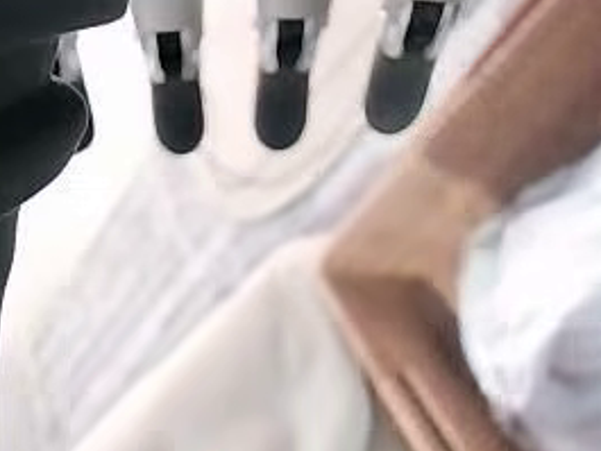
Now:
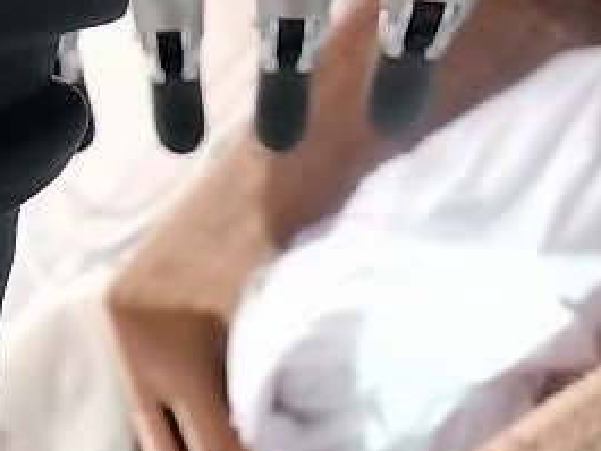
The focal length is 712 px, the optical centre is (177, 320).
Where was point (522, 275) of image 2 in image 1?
out of view
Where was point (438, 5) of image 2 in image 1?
on the gripper
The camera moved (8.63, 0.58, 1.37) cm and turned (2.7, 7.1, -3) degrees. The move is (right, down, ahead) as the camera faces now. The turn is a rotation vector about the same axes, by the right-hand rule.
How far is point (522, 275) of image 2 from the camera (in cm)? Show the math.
In image 1: out of view, so can't triangulate
Estimated depth ≈ 32.2 cm
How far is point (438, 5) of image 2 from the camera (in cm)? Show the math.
In image 1: it moves with the camera, so can't triangulate
Estimated depth ≈ 13.8 cm
